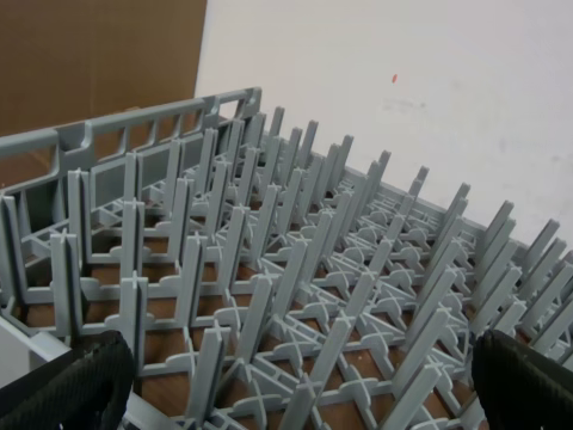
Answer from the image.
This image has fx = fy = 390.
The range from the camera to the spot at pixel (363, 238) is 456 millimetres.
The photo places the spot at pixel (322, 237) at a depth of 334 millimetres.
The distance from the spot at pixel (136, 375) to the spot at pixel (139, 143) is 252 millimetres.
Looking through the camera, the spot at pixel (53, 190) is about 326 millimetres away.
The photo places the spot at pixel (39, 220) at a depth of 331 millimetres.
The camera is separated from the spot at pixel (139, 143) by 415 millimetres.
